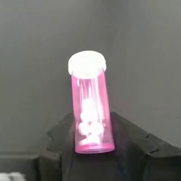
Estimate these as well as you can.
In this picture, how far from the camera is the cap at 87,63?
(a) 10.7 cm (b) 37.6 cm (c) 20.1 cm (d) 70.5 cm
(a) 10.7 cm
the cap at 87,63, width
2.6 cm
